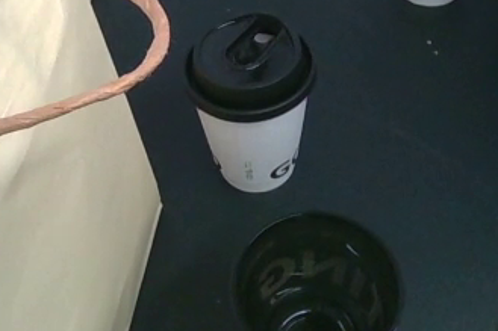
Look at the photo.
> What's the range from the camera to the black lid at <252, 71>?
0.372 meters
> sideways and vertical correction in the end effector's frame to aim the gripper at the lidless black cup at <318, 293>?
right: 0.058 meters and down: 0.201 meters
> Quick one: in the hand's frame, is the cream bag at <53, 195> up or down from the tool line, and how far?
down: 0.077 meters
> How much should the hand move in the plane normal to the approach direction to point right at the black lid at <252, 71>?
right: 0.014 meters and down: 0.071 meters
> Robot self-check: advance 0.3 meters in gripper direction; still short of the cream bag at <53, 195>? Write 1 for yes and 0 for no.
0
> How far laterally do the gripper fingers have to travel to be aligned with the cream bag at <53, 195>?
left: 0.076 meters
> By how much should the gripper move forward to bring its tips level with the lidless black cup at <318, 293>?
0.218 meters
